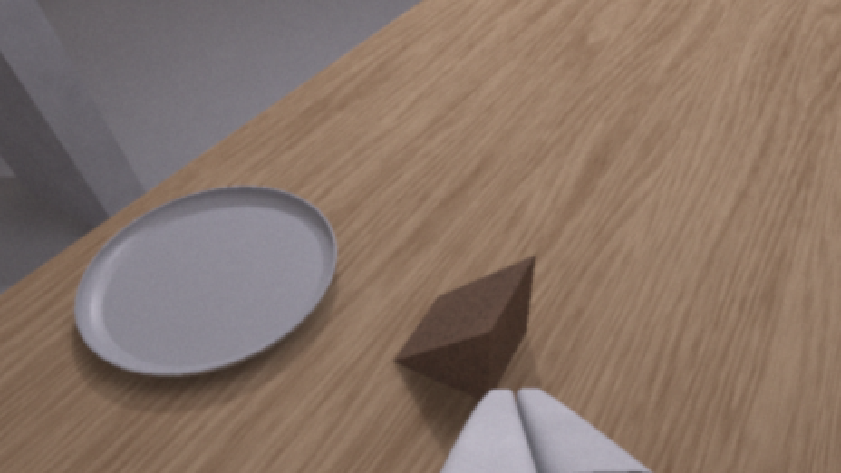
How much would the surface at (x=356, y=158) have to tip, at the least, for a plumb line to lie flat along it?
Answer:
90 degrees
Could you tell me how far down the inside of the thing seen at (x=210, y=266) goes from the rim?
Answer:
1.0 cm
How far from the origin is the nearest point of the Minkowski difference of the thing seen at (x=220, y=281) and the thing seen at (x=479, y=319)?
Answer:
5.8 cm
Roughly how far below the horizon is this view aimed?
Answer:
44 degrees
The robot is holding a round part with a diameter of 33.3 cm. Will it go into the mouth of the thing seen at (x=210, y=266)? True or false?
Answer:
false
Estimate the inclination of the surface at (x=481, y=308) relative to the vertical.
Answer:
43 degrees
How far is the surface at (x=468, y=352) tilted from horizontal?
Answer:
90 degrees
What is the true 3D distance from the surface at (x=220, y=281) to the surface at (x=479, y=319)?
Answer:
18.9 cm
